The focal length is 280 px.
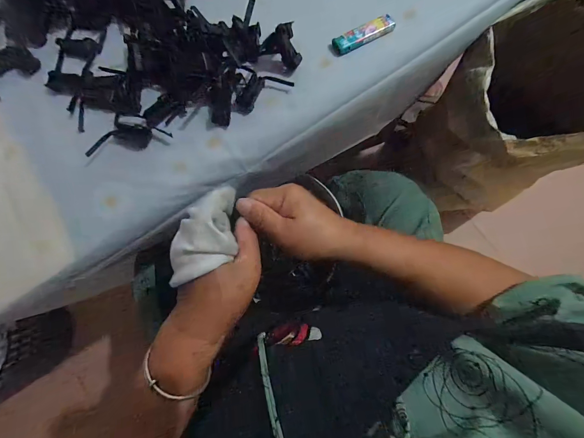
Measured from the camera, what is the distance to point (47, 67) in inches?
13.94

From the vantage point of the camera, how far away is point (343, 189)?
602 mm

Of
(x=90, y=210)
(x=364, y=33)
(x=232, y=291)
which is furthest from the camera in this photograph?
(x=364, y=33)

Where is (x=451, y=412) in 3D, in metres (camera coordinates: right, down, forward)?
(0.099, 0.120, 0.177)

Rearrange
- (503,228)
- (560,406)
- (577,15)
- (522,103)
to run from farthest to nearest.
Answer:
(503,228), (522,103), (577,15), (560,406)

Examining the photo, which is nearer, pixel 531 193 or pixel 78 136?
pixel 78 136

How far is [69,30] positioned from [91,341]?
0.803 metres

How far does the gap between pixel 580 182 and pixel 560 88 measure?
0.231m

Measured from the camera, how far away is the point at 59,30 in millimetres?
363

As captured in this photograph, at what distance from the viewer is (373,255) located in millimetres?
266

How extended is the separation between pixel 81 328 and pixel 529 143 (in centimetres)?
108.1

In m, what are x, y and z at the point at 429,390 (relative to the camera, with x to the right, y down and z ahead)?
(0.092, 0.115, 0.190)

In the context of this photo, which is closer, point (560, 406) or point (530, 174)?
point (560, 406)

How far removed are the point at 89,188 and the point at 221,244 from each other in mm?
211

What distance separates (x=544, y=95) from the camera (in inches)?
21.62

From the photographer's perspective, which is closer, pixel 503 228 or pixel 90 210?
pixel 90 210

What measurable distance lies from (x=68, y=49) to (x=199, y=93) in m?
0.187

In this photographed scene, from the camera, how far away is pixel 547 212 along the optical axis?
703 millimetres

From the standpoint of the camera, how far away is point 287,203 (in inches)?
9.98

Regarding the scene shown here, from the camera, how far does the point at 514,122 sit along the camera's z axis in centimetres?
62.4

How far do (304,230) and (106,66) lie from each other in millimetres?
328

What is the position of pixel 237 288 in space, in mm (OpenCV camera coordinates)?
(-46, 59, 237)

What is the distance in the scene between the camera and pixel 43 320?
69.7 cm
